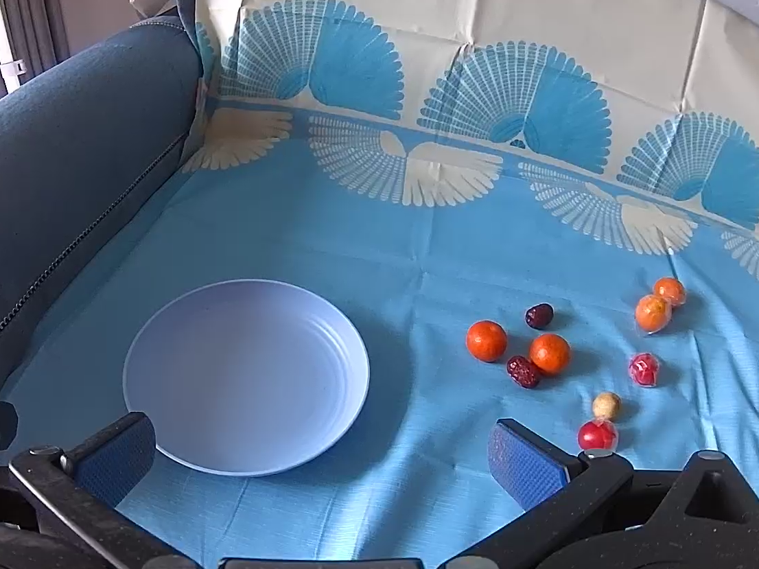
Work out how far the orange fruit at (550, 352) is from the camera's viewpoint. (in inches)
roughly 15.8 inches
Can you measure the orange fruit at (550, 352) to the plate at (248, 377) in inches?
roughly 9.8 inches
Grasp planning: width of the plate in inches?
roughly 7.4 inches
